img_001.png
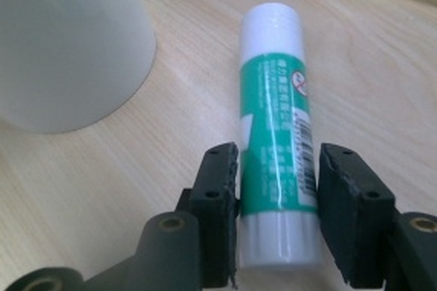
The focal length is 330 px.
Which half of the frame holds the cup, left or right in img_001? Left.
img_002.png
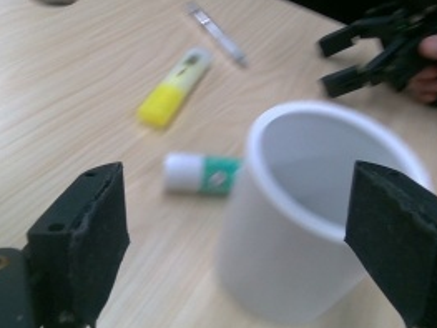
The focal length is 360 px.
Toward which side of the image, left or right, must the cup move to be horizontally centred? Left.
